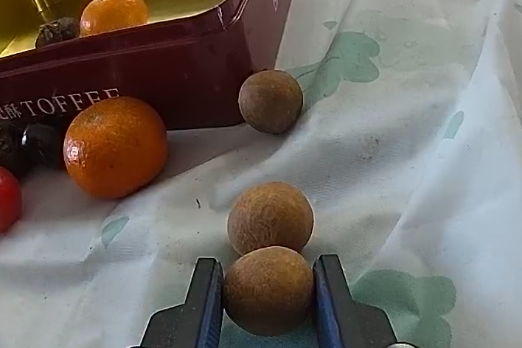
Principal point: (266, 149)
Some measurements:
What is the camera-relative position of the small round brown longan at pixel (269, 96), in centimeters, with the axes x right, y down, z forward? (0.1, -2.2, 16.5)
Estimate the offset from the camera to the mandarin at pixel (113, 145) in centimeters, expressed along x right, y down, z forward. (-5.4, -0.4, 15.5)
